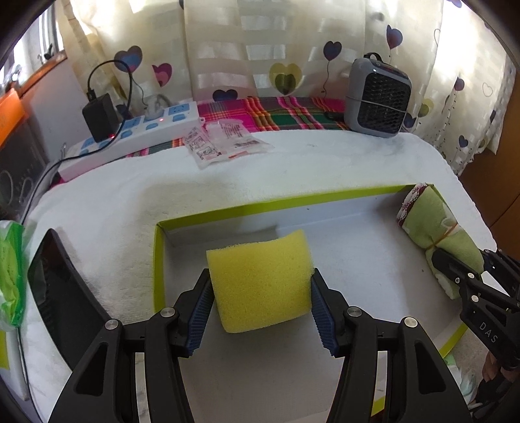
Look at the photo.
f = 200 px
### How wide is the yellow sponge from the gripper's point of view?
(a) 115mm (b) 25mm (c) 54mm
c

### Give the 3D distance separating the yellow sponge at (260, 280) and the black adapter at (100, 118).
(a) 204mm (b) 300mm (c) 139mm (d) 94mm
b

